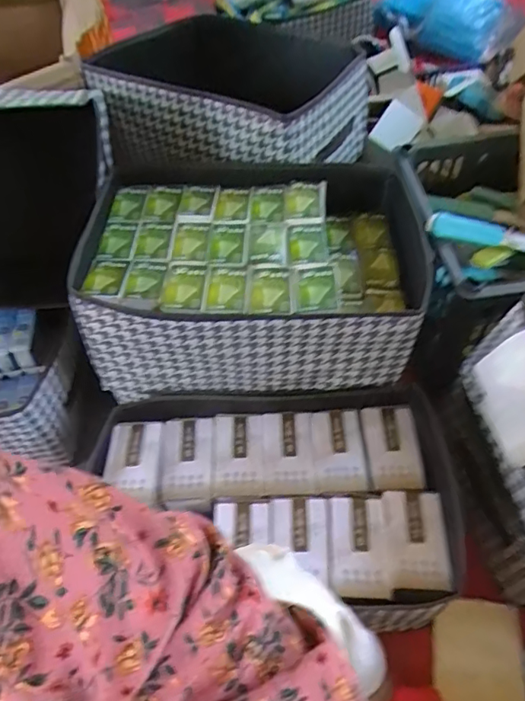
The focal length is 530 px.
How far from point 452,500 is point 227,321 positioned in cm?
36.4

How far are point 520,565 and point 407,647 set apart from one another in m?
0.184

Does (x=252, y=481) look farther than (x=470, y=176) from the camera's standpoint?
No

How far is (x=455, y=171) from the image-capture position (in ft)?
3.089

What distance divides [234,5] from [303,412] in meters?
1.371

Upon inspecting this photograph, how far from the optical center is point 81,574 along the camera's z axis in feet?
0.653

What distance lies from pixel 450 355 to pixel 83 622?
77.5 cm

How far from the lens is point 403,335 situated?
2.058 feet

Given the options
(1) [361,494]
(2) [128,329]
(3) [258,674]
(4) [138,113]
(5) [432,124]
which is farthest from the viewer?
(5) [432,124]

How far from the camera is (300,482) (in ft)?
2.279

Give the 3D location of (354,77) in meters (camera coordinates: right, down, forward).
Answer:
(0.155, -0.458, 0.882)

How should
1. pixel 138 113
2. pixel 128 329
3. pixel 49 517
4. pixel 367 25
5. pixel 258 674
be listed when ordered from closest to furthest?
pixel 49 517, pixel 258 674, pixel 128 329, pixel 138 113, pixel 367 25

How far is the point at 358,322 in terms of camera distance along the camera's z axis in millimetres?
601

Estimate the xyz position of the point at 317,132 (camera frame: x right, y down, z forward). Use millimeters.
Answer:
(87, -342, 825)

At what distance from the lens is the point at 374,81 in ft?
3.840

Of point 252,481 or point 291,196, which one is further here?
point 291,196

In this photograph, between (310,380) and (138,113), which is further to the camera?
(138,113)

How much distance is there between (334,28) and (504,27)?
1.764 ft

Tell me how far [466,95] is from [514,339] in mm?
763

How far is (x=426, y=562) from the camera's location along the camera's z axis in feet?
2.050

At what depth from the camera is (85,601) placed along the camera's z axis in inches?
7.77

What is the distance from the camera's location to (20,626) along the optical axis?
170mm

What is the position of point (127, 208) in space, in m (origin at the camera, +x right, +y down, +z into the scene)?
(-0.202, -0.212, 0.784)
